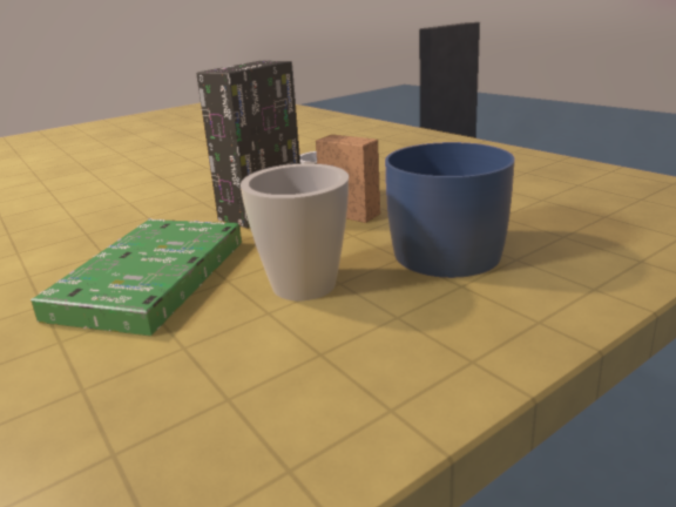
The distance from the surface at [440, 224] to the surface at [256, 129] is 0.171 m.
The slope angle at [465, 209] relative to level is 89°.
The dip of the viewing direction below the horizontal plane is 26°.
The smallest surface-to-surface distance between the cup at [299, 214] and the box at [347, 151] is 0.073 m.
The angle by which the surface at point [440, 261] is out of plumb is 8°.
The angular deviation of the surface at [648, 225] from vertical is 90°.
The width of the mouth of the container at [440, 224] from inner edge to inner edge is 0.076 m.
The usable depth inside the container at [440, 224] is 0.064 m.
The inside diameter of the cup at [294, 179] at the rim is 0.054 m.
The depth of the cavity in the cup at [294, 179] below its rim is 0.065 m.
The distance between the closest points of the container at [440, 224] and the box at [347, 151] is 0.039 m.
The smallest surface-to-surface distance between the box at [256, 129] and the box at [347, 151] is 0.029 m.
